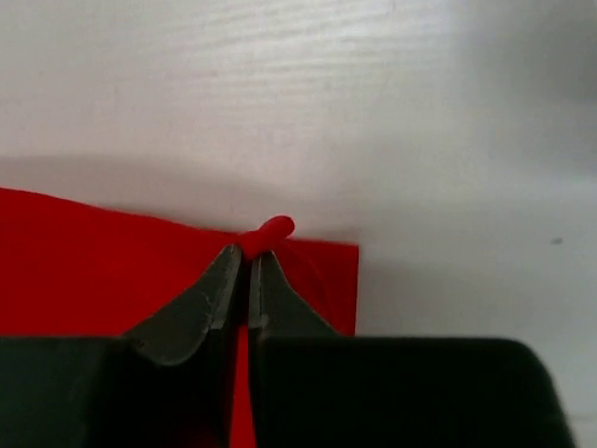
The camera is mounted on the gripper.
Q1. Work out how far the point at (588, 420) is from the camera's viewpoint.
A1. 21.6 cm.

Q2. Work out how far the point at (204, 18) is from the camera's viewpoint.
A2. 21.1 cm.

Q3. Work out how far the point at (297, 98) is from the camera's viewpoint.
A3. 21.1 cm.

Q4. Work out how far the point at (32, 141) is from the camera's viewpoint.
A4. 23.5 cm.

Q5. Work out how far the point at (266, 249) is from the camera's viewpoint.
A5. 14.5 cm.

